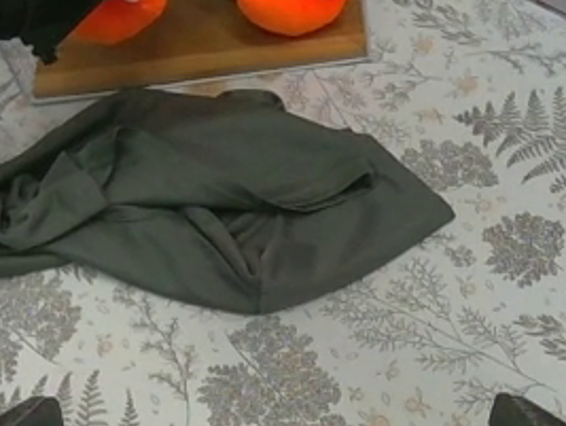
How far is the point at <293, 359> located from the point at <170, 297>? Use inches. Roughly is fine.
Around 4 in.
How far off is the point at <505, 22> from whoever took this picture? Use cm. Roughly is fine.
Depth: 73 cm.
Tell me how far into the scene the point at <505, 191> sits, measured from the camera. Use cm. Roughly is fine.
Somewhere near 62 cm.
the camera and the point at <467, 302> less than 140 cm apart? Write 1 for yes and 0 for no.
1
